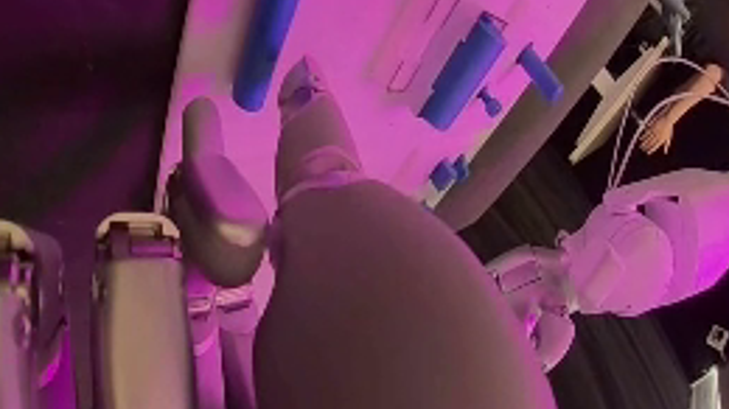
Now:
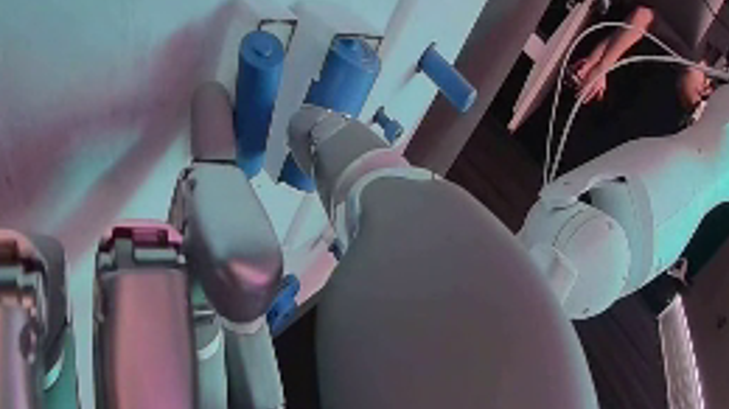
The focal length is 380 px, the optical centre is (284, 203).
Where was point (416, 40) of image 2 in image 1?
[521, 37]
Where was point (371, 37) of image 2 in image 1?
[500, 21]
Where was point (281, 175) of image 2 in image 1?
[423, 110]
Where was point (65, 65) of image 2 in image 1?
out of view
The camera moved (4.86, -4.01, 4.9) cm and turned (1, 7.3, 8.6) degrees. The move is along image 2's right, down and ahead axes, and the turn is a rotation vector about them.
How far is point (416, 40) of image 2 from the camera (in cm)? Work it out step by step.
Same point in image 1: (521, 37)
Lens distortion: too large to triangulate
Depth ≈ 22.5 cm
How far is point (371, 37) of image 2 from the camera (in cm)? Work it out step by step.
Same point in image 1: (500, 21)
Lens distortion: too large to triangulate
Depth ≈ 15.7 cm
